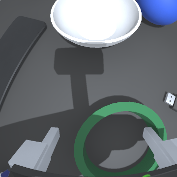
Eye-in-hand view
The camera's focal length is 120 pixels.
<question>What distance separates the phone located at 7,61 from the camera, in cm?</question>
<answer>about 13.4 cm</answer>
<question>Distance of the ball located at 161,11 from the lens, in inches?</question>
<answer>about 3.8 in</answer>
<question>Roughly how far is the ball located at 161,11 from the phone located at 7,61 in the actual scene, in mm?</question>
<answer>about 205 mm</answer>
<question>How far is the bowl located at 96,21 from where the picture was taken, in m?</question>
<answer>about 0.139 m</answer>
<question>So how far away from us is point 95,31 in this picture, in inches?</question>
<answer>about 5.4 in</answer>
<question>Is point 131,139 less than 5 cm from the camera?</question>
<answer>no</answer>
